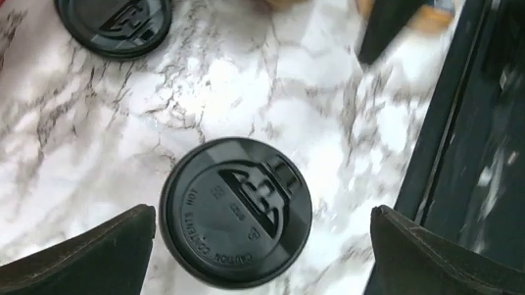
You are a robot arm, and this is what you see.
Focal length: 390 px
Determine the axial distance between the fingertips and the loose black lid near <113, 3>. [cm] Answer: 23.8
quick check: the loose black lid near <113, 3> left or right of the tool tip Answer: left
